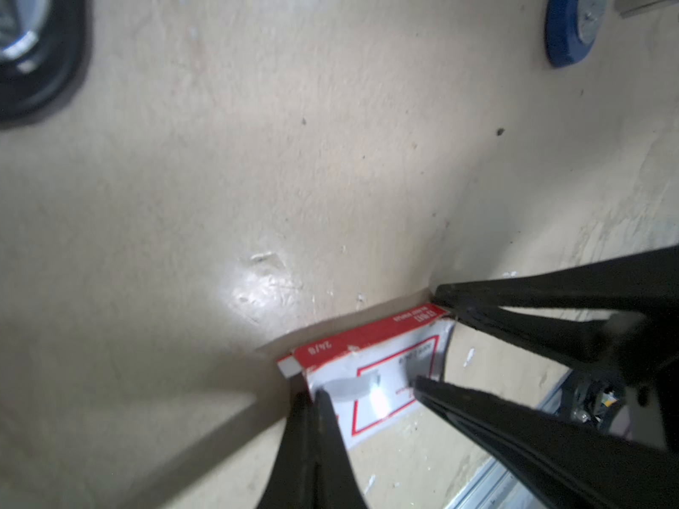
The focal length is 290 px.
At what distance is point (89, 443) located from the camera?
0.065 m

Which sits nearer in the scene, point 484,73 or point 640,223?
point 484,73

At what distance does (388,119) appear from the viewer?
9.6cm

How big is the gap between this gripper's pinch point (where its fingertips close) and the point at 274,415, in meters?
0.013

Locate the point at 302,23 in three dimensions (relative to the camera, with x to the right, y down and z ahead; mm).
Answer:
(-10, -56, 72)

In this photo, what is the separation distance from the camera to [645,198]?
0.987 ft

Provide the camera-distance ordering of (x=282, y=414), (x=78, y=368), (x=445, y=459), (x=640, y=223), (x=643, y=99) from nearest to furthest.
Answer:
(x=78, y=368) → (x=282, y=414) → (x=445, y=459) → (x=643, y=99) → (x=640, y=223)

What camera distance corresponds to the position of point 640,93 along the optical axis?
0.226 m

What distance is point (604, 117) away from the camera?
0.656ft

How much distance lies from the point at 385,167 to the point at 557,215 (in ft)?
0.502

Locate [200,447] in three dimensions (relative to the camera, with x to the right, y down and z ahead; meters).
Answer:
(-0.042, 0.054, 0.083)

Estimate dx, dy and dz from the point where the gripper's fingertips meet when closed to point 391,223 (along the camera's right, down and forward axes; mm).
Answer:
(29, -59, 14)

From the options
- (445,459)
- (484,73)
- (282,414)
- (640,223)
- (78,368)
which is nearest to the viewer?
(78,368)

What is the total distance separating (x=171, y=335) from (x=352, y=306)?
6.0 cm

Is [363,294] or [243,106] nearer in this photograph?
[243,106]

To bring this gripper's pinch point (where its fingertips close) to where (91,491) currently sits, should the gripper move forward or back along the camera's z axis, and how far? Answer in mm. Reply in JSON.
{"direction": "back", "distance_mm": 27}

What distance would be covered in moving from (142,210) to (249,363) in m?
0.051

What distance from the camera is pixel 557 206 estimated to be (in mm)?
191

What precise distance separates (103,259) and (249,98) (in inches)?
1.93

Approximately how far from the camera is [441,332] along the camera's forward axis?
0.128 metres

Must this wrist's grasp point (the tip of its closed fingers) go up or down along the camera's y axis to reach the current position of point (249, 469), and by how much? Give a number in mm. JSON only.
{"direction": "down", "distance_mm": 20}

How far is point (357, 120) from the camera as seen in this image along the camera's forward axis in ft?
0.291

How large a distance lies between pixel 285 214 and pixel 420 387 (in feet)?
0.272

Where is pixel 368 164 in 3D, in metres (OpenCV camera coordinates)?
(0.009, -0.028, 0.095)

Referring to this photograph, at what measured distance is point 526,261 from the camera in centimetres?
18.4

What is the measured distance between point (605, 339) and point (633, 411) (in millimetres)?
30

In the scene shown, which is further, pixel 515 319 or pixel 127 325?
pixel 515 319
